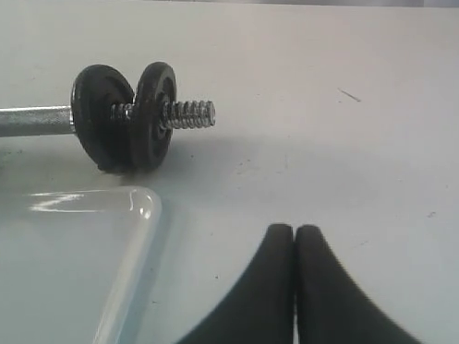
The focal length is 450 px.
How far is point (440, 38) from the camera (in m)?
0.57
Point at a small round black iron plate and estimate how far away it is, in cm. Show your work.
Location: (156, 88)
Opposite edges: (146, 171), (158, 62)
Size in pixels = √((158 - 146)² + (171 - 62)²) = 110 px
Real size ≈ 8.8 cm
Distance = focal length · real size / size in pixels = 450 · 8.8 / 110 = 36.0 cm
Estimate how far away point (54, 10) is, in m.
0.73
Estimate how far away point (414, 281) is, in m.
0.30
